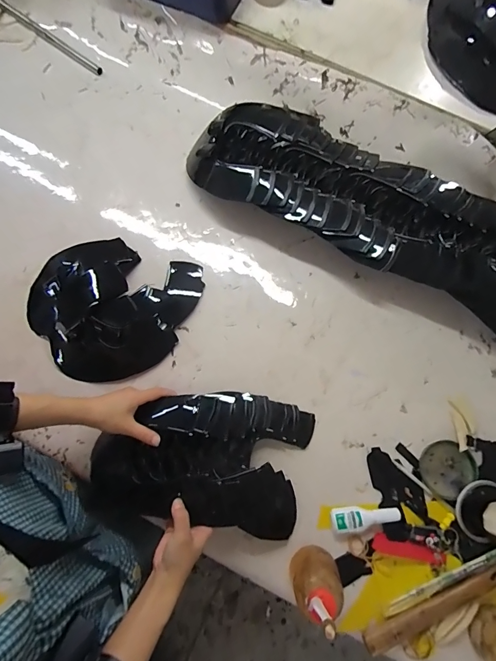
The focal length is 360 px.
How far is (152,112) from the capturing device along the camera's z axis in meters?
0.70

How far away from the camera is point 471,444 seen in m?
0.53

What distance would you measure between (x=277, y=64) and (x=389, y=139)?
22.9cm

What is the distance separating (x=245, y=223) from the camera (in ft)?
2.06

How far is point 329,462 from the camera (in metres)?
0.54

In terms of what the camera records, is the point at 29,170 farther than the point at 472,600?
Yes

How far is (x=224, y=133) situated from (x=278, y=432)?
1.585 ft

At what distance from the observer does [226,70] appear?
65.4cm

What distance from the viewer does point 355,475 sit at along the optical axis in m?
0.54

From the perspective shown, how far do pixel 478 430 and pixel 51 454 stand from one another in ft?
2.10

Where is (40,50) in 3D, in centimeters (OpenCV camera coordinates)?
(-41.3, -55.9, 72.7)

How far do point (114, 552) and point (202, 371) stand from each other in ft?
0.87

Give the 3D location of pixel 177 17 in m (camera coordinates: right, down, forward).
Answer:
(-0.125, -0.553, 0.644)

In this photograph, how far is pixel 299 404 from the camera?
1.839 feet

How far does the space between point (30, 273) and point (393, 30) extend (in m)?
0.72

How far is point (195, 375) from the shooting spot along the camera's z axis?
57.3cm

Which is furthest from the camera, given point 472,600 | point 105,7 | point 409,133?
point 105,7

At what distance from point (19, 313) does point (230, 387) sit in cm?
37.0

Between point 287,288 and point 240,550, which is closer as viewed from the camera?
point 240,550

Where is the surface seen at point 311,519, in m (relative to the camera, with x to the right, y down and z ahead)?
(0.092, 0.271, 0.523)

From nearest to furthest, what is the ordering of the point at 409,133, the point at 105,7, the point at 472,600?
the point at 472,600 < the point at 409,133 < the point at 105,7

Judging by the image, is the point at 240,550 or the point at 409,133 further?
the point at 409,133

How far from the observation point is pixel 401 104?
0.59 meters
